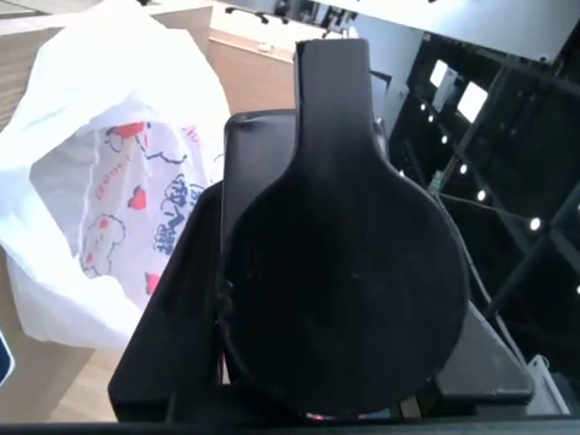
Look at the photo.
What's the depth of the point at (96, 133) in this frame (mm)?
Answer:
About 410 millimetres.
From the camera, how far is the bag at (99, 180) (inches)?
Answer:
It's about 17.6 inches away.
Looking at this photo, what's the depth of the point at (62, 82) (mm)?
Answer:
Around 249 millimetres.
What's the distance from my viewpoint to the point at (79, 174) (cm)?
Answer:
The camera is 40.0 centimetres from the point at (79, 174).
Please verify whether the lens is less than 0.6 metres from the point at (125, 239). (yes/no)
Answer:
Yes
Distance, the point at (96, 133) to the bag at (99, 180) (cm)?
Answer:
I'd say 6.2 centimetres.
